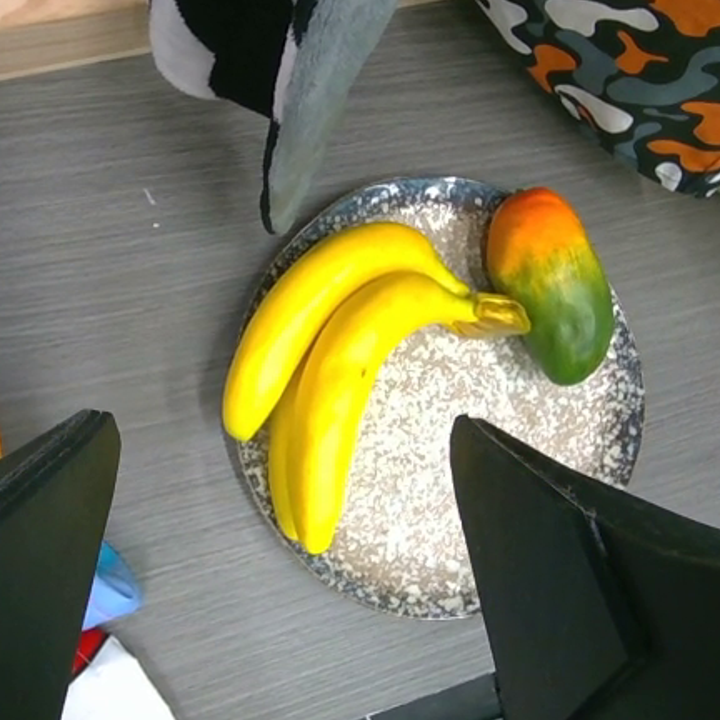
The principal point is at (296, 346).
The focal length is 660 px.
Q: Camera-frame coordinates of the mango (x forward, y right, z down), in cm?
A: (37.7, 14.8, -4.1)
